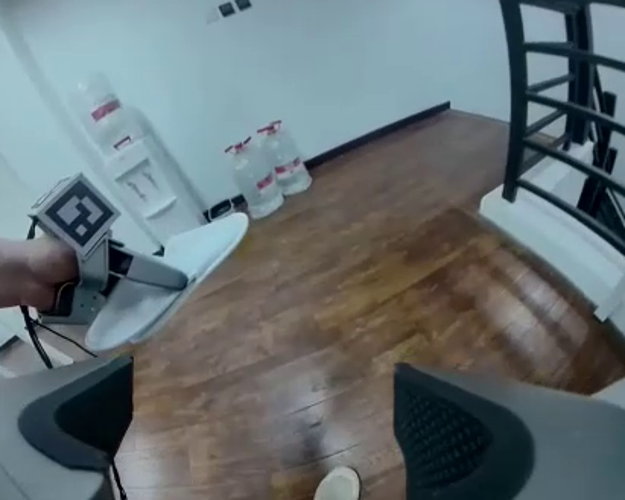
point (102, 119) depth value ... 83.1 centimetres.
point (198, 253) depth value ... 31.1 centimetres.
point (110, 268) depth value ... 18.3 centimetres.
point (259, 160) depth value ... 147.0 centimetres.
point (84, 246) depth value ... 14.7 centimetres.
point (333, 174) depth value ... 181.1 centimetres.
